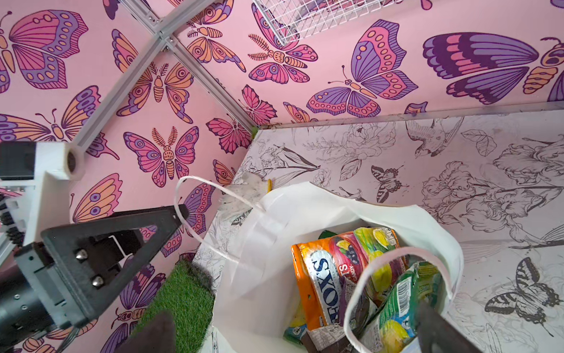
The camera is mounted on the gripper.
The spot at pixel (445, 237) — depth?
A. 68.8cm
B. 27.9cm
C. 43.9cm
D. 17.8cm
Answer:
D
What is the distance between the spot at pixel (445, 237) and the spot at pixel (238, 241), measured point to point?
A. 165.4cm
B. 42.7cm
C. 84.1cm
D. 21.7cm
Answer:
D
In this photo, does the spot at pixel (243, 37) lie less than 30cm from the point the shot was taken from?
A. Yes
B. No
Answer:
B
